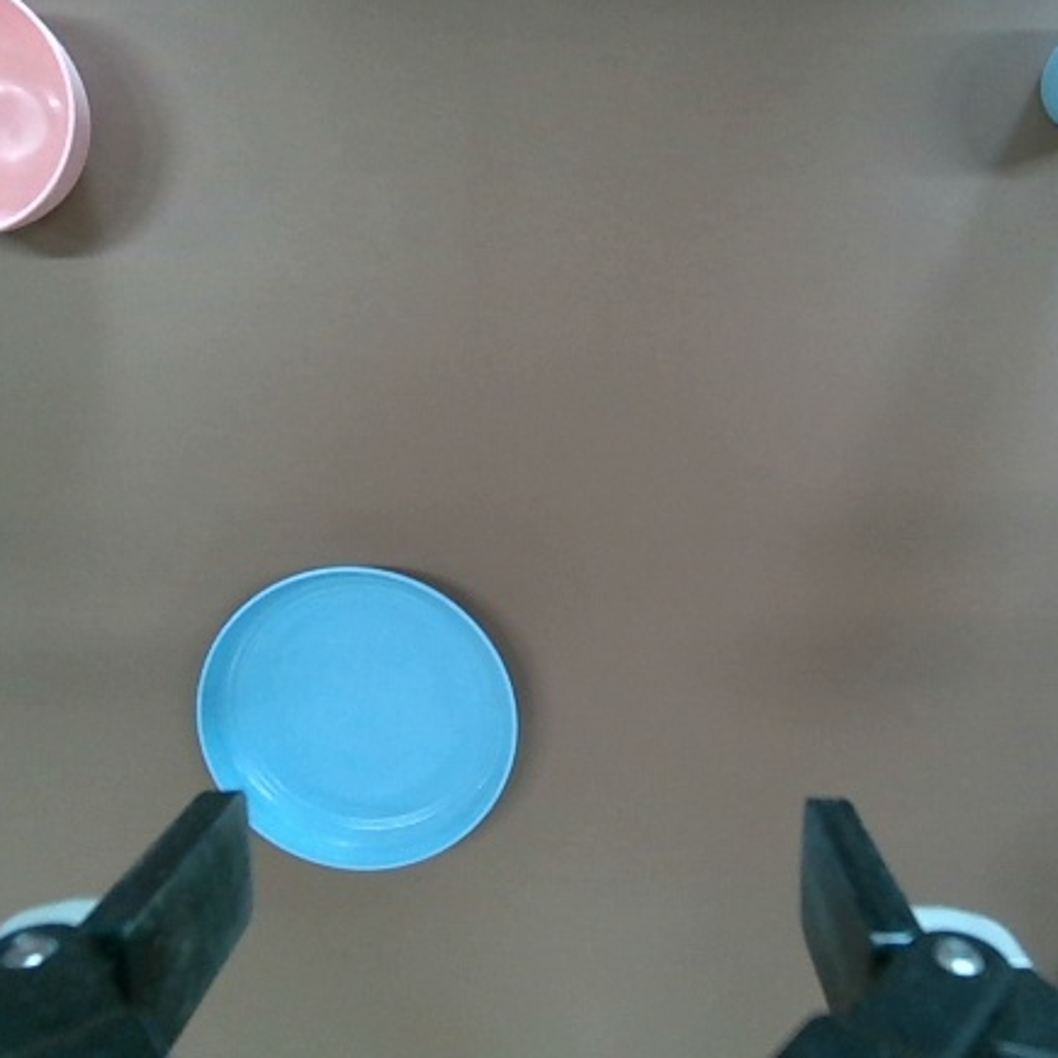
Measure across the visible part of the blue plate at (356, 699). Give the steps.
Physical size: about 19.9 cm
Opposite edges: (245, 606), (470, 831)
Size in pixels = sqrt((470 - 245)^2 + (831 - 606)^2) = 318 px
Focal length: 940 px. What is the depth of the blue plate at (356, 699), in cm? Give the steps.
Distance from the camera = focal length * physical size / size in pixels = 940 * 19.9 / 318 = 58.8 cm
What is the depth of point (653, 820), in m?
0.61
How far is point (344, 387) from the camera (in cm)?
56.9
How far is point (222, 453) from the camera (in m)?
0.58
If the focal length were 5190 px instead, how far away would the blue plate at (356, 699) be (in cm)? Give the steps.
Distance from the camera = focal length * physical size / size in pixels = 5190 * 19.9 / 318 = 324.8 cm
